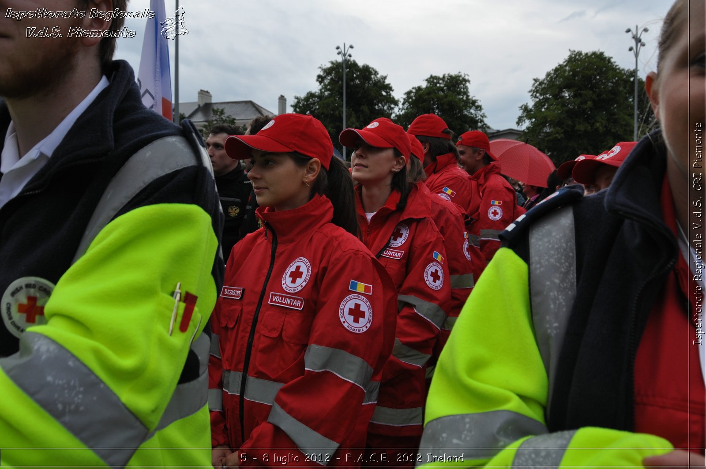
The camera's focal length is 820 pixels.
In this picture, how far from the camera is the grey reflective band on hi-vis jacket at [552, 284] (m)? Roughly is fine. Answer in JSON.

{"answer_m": 1.17}

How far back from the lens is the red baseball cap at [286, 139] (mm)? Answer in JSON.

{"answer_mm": 1967}

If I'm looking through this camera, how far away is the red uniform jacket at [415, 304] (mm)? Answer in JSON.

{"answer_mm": 2176}

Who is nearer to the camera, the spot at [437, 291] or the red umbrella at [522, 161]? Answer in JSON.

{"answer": "spot at [437, 291]"}

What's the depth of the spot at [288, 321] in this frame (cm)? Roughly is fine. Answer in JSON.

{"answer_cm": 176}

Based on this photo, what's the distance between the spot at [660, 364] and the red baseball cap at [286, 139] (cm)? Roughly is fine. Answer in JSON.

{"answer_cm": 110}

